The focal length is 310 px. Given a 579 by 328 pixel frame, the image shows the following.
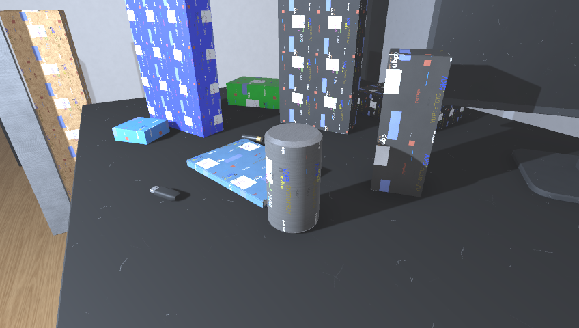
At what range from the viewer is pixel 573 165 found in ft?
1.69

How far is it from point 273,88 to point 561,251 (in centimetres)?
65.4

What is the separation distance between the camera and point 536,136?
657mm

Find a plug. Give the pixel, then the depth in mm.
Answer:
[166, 193], 443 mm

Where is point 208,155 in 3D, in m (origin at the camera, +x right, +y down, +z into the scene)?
(-0.145, -0.015, 0.551)

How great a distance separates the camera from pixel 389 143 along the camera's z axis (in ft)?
1.40

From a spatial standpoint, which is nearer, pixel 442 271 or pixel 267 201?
pixel 442 271

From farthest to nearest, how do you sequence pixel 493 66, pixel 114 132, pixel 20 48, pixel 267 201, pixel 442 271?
pixel 20 48, pixel 114 132, pixel 493 66, pixel 267 201, pixel 442 271

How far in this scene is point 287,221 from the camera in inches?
14.43

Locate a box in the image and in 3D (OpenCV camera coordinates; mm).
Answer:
[254, 92], at (-95, -194, 835)

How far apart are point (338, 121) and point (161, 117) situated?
0.41m

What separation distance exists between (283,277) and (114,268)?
0.18 meters

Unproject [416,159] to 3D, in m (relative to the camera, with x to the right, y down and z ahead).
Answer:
(0.175, -0.006, 0.425)

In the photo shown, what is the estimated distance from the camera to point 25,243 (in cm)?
149.0

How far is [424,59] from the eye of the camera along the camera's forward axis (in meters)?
0.37

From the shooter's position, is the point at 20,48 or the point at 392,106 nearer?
the point at 392,106

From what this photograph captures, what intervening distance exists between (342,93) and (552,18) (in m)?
0.33

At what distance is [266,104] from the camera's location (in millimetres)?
839

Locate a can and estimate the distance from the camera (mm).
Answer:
(293,176), 338 mm

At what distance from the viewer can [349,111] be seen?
0.65 metres
